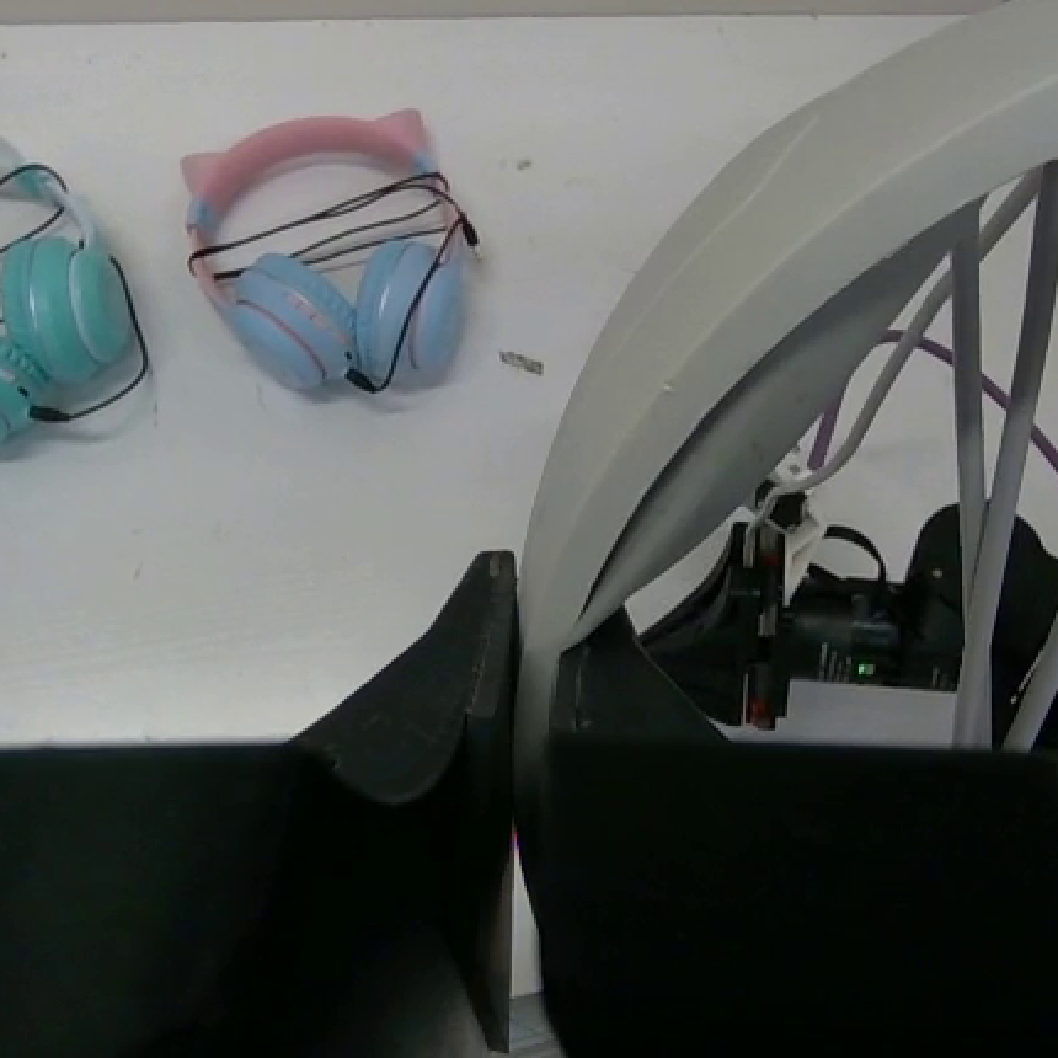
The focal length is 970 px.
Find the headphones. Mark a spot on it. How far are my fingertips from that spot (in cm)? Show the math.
Where the fingertips would meet: at (548, 584), depth ≈ 14.9 cm
Headphones: at (311, 338), depth ≈ 57.7 cm
Forward = object depth - fingertip depth = 57.7 - 14.9 = 42.8 cm
Right of the fingertips ≈ -15.9 cm
Down from the fingertips ≈ -9.9 cm
Straight-line distance = √(forward² + right² + down²) = √(42.8² + (-15.9)² + (-9.9)²) = 46.7 cm
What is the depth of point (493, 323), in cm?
67.6
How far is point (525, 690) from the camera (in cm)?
11.3
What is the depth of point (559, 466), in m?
0.106
